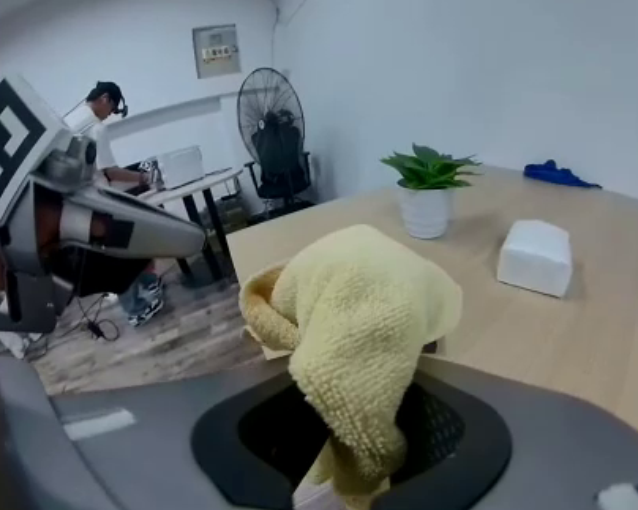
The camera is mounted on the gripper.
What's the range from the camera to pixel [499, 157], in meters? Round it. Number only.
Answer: 0.74
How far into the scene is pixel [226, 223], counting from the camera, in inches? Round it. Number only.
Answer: 99
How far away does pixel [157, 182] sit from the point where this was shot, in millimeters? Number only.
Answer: 1619
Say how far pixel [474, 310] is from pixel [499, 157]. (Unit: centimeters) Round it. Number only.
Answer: 88
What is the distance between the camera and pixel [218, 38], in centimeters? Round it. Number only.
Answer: 199
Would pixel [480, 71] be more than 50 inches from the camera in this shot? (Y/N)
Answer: N
